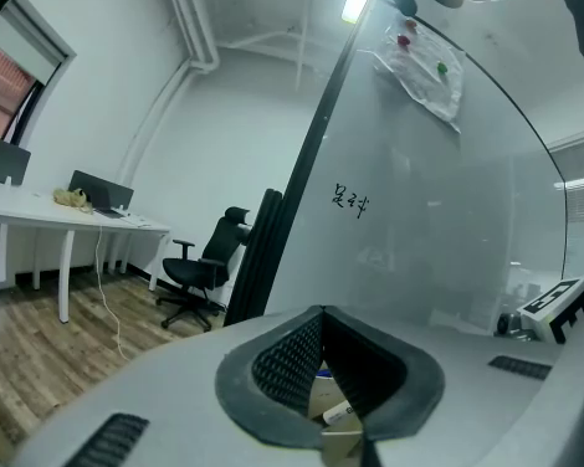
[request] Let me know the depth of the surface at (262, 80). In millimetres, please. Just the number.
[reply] 1990
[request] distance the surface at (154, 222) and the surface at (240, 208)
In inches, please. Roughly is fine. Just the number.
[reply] 39
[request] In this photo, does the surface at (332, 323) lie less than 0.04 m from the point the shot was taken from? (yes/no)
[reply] No.
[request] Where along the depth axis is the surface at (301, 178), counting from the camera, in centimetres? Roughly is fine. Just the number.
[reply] 22
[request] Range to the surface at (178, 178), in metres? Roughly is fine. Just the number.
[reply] 1.99
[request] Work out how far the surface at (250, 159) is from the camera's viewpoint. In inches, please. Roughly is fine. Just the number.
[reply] 80
